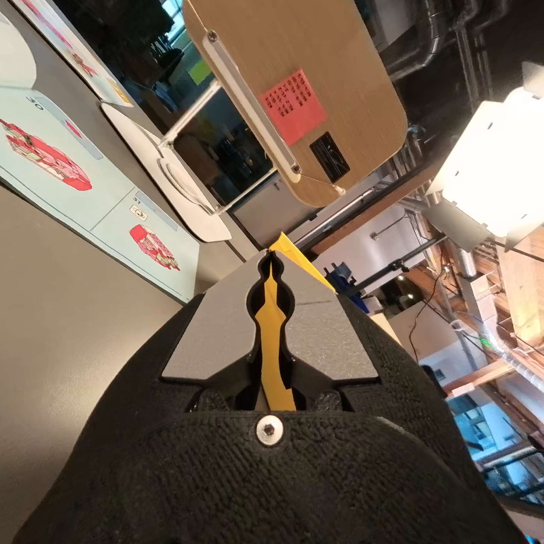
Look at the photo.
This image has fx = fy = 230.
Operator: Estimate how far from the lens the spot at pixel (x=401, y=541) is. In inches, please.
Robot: 1.4 inches
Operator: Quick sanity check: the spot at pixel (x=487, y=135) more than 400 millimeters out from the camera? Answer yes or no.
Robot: yes
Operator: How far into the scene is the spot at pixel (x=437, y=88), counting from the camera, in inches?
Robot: 103.5 inches
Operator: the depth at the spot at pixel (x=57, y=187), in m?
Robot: 0.158 meters
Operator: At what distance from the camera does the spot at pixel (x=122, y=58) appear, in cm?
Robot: 292.9 centimeters
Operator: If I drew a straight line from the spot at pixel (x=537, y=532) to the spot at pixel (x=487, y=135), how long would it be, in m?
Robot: 0.930 meters
